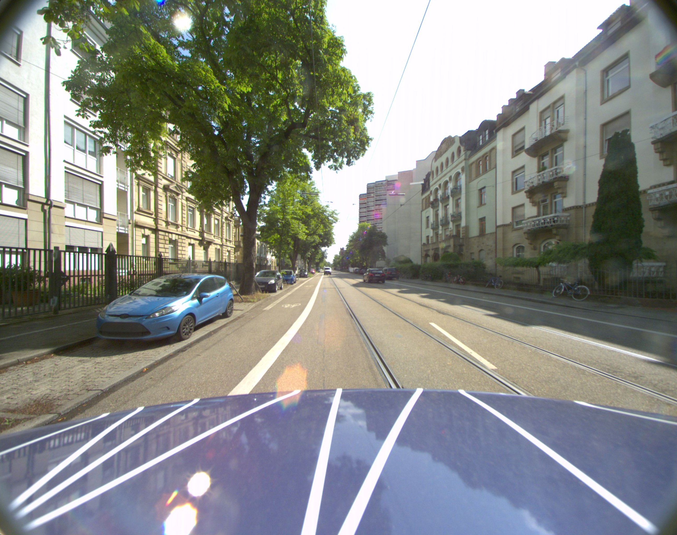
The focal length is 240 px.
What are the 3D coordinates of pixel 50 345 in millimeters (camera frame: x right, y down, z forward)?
(-6005, 1571, 4931)

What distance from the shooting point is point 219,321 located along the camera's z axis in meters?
7.87

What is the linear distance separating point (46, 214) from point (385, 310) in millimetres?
17238

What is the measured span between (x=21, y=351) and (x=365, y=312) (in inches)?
323

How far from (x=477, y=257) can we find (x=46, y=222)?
35.2 metres

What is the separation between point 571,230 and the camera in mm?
17158

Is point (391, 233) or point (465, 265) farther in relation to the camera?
point (391, 233)

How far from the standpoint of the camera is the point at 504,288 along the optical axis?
1589cm

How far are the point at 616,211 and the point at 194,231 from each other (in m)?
31.2

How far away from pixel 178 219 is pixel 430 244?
32.5 metres

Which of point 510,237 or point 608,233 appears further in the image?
point 510,237

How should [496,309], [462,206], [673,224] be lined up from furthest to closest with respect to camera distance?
[462,206] → [673,224] → [496,309]

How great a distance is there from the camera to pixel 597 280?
11.0m

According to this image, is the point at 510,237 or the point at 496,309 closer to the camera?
the point at 496,309

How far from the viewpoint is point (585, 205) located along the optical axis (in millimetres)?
16410

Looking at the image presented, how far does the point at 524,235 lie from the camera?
21710 millimetres

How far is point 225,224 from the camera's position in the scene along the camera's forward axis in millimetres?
32531

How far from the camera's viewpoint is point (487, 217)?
26.6 m

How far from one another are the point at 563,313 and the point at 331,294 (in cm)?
1084

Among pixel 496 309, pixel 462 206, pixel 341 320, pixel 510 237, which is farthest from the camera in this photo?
pixel 462 206

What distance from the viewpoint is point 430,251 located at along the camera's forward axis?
120 feet

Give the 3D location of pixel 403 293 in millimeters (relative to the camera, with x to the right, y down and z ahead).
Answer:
(4142, 1492, 15373)

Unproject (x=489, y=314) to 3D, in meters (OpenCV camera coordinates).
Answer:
(5.30, 1.58, 8.45)
